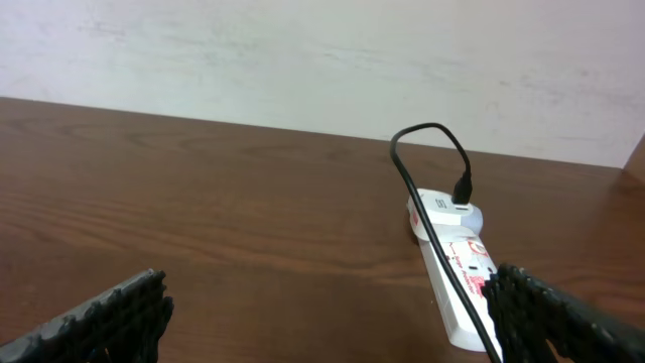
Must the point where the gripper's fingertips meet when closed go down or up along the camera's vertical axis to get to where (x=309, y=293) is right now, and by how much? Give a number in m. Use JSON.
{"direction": "down", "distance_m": 0.069}

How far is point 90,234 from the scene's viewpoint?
1.102 ft

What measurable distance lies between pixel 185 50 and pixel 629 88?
74.2 centimetres

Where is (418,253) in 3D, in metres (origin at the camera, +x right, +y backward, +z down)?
(0.110, -0.361, 0.081)

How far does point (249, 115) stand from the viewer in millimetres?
606

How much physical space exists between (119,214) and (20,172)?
177mm

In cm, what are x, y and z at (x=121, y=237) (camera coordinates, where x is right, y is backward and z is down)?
(-20.5, -33.6, 5.9)

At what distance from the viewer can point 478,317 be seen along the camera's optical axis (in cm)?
26.4

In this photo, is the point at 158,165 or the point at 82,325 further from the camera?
the point at 158,165

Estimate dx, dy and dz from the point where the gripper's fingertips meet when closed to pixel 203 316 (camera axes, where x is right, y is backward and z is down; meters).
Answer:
(-0.096, -0.174, 0.078)

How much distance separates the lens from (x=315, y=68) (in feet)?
1.825

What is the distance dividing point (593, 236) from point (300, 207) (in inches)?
14.97

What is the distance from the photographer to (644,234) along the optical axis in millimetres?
436

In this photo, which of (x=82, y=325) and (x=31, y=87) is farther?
(x=31, y=87)

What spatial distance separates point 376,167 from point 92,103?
0.544 meters

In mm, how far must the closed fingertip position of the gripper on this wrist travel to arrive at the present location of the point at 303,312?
203

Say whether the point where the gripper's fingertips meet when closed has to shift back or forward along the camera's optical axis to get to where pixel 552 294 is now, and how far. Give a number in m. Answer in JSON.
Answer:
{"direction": "back", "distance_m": 0.027}

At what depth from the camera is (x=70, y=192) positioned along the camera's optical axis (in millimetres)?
392

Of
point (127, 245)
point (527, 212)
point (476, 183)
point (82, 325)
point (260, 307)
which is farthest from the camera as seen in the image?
point (476, 183)

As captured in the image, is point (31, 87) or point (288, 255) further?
point (31, 87)

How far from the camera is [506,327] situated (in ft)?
0.277

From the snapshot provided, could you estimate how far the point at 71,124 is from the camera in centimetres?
54.7

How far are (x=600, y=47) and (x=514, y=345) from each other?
63.2cm

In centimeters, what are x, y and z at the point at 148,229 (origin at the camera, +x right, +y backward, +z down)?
(-18.4, -35.0, 5.3)

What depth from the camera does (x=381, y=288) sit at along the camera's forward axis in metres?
0.313

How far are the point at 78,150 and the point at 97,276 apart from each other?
276 mm

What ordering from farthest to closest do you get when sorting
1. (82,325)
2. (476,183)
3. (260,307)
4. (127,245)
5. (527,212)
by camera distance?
(476,183)
(527,212)
(127,245)
(260,307)
(82,325)
